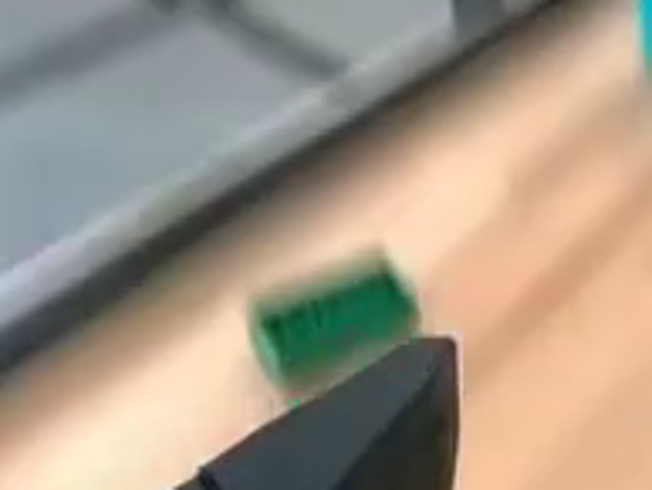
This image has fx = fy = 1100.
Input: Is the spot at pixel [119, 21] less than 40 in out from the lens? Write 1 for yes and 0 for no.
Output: 0
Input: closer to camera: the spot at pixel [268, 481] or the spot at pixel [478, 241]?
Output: the spot at pixel [268, 481]
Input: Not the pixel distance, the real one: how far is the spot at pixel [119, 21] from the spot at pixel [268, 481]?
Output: 89.7 in
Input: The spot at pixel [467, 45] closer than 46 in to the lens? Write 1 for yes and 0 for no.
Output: 1
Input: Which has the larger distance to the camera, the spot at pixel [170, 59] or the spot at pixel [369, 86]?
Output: the spot at pixel [170, 59]
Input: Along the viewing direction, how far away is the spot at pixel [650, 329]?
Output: 18.6 in
